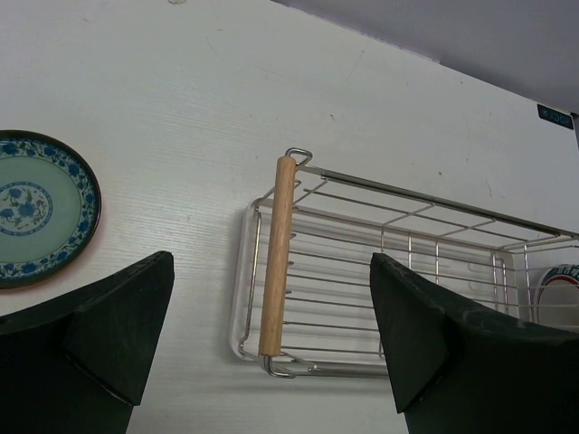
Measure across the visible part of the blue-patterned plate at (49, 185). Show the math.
Physical span ≈ 13.7 cm
Edge pixels: (50, 138), (50, 276)
Apparent span = 276 - 138 = 138 px
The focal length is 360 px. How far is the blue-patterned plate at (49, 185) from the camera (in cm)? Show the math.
Depth = focal length · physical span / apparent span = 360 · 13.7 / 138 = 35.7 cm
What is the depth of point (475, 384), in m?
0.066
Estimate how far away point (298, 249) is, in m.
0.448
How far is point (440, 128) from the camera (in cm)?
60.0
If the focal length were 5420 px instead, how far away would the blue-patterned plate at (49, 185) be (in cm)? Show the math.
Depth = focal length · physical span / apparent span = 5420 · 13.7 / 138 = 538.1 cm
